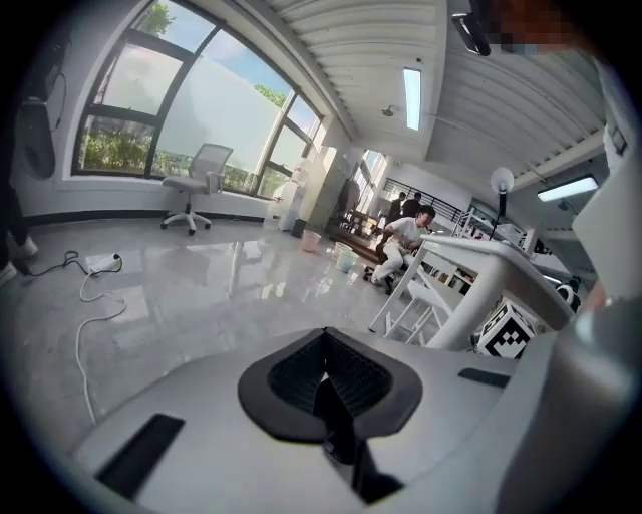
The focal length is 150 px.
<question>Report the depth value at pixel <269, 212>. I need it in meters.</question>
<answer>Around 2.35 meters</answer>
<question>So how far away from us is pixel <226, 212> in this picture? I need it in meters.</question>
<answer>Around 1.93 meters</answer>
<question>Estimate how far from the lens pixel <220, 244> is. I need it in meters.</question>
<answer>Around 1.32 meters</answer>
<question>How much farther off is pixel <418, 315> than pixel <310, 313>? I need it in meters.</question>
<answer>Around 0.62 meters</answer>
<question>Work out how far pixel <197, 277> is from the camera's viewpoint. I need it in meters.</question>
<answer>Around 0.82 meters</answer>
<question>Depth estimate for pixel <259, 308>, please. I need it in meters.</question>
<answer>Around 0.85 meters</answer>
